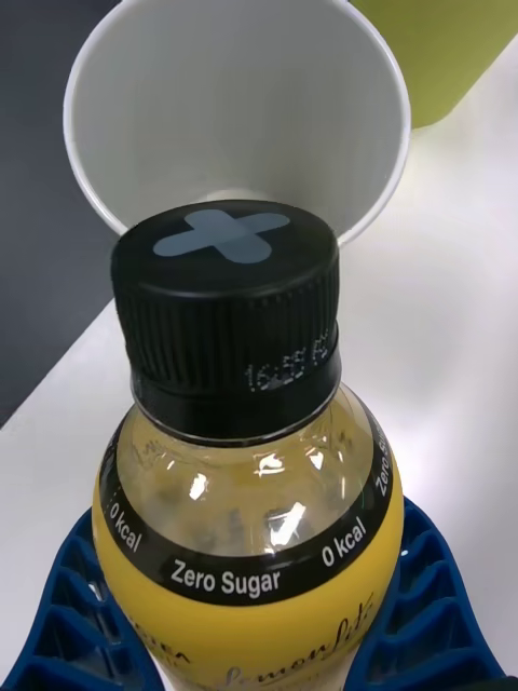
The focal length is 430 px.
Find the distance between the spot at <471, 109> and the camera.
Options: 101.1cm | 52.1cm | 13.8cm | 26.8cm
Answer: 52.1cm
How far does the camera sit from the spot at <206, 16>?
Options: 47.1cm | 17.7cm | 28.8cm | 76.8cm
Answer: 28.8cm
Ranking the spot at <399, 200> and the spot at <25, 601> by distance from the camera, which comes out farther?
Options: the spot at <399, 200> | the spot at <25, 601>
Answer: the spot at <399, 200>
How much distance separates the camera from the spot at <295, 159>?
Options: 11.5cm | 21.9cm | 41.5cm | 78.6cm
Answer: 41.5cm
